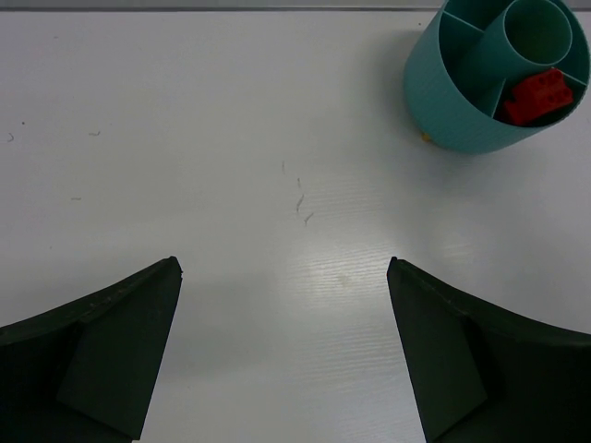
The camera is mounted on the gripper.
Q1. What's the straight-line gap from fingertip to the teal divided bowl located at (481, 46) in centimeters? Return JSON.
A1. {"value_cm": 28.6}

